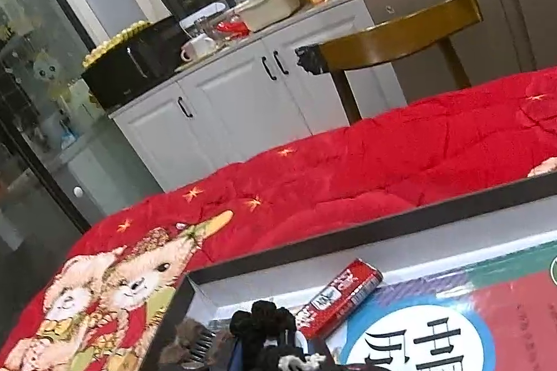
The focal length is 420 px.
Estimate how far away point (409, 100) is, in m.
1.20
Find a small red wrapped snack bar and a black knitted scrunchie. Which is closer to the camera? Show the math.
Small red wrapped snack bar: at (340, 297), depth ≈ 23.4 cm
Black knitted scrunchie: at (262, 339), depth ≈ 14.1 cm
Comparison: 14.1 < 23.4
Answer: black knitted scrunchie
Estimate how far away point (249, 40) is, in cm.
154.1
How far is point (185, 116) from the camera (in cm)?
183.9
